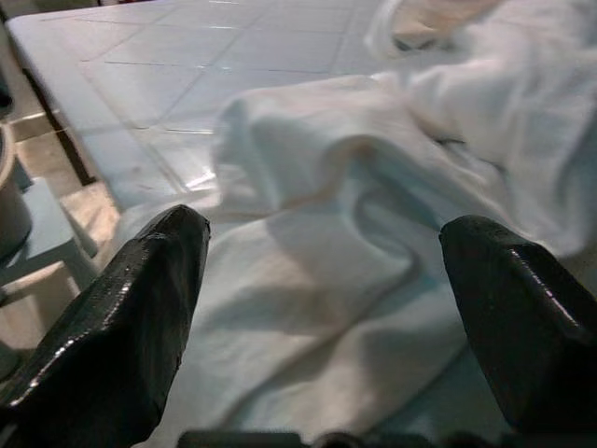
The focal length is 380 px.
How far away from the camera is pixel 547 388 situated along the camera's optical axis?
63 mm

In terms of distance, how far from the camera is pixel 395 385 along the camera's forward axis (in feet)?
0.381

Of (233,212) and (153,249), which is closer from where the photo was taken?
(153,249)

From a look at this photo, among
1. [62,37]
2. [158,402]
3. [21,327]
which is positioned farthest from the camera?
[21,327]

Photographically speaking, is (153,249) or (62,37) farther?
(62,37)

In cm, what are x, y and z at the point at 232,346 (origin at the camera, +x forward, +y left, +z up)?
(12.2, 2.1, -4.1)

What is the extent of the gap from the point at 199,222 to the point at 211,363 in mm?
49

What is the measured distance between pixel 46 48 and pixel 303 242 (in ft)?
1.292

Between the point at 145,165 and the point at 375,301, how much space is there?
178 mm

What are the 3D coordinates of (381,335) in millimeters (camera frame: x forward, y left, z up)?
(121, -26, -37)

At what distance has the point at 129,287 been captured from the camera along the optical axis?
0.210 ft

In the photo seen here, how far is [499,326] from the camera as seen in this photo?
0.246ft

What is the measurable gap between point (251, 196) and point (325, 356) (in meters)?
0.065

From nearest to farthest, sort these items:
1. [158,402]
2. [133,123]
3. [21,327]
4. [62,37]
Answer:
[158,402] → [133,123] → [62,37] → [21,327]

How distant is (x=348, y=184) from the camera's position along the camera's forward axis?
130 millimetres

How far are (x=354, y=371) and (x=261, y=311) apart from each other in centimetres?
3.6

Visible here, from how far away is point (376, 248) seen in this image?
0.419ft

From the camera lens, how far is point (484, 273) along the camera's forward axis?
3.19 inches

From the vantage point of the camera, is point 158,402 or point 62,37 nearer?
point 158,402

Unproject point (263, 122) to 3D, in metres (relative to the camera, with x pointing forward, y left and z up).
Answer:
(0.137, 0.013, 0.035)

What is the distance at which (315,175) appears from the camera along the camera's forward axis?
0.131 meters

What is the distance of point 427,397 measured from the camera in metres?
0.117
